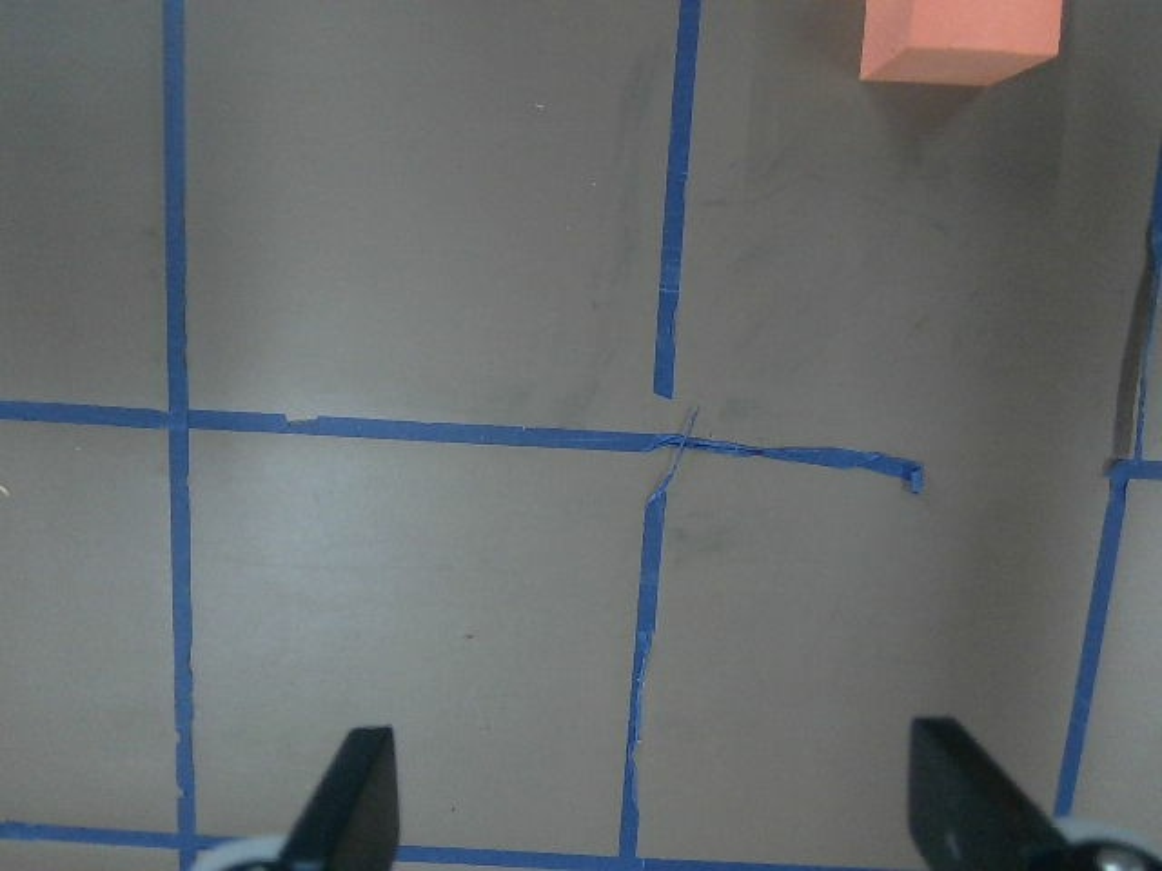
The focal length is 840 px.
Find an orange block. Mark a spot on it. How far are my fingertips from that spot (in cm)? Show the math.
Where the fingertips would meet: pixel (648, 745), depth ≈ 16.0 cm
Orange block: pixel (917, 40), depth ≈ 34.2 cm
Forward = object depth - fingertip depth = 34.2 - 16.0 = 18.2 cm
Right of the fingertips ≈ 12.2 cm
Down from the fingertips ≈ -21.9 cm
Distance = √(forward² + right² + down²) = √(18.2² + 12.2² + (-21.9)²) = 31.0 cm
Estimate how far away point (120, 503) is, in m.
0.44
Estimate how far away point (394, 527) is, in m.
0.44
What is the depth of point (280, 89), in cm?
40.1
